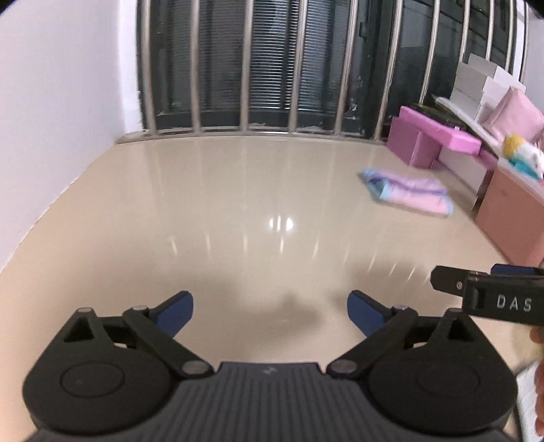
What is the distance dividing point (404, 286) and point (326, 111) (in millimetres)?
578

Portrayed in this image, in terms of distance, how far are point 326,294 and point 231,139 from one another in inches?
19.90

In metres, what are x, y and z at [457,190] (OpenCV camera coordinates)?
(0.466, -0.105, 0.512)

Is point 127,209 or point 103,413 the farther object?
point 127,209

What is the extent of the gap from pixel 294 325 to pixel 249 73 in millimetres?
603

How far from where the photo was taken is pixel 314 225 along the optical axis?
0.366 m

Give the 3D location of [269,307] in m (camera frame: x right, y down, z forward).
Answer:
(-0.003, 0.077, 0.252)

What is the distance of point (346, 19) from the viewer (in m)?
0.501

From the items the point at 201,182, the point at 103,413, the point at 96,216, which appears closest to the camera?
the point at 103,413

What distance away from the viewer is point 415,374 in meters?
0.050

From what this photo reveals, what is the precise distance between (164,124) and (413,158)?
70.3 cm

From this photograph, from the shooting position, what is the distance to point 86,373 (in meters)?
0.045

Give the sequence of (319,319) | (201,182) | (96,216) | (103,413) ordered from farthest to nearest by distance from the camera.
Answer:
1. (201,182)
2. (96,216)
3. (319,319)
4. (103,413)

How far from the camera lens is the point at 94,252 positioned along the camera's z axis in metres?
0.293

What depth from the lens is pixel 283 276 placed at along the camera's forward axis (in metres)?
0.287

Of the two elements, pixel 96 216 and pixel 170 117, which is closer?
pixel 96 216

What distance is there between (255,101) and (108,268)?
574 millimetres

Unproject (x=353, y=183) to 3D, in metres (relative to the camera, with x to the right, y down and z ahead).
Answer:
(0.162, -0.098, 0.481)

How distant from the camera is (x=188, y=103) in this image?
24.91 inches

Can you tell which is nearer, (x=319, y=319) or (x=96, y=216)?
(x=319, y=319)

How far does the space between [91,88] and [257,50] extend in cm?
44.8

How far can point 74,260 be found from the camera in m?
0.276

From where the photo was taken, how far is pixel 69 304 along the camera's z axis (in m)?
0.224
